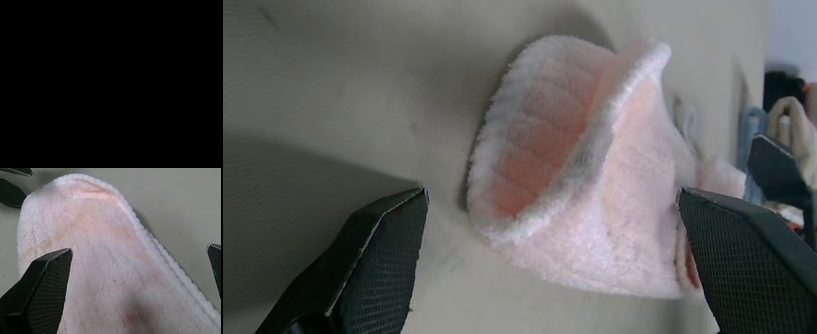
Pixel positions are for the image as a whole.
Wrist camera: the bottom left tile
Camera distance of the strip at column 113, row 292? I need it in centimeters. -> roughly 13.8 cm
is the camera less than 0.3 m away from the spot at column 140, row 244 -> yes
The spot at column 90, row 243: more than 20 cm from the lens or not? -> no
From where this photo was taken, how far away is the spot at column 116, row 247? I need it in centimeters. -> roughly 16.3 cm
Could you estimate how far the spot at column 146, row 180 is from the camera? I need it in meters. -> roughly 0.248 m
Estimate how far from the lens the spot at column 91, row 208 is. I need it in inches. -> roughly 7.5 in
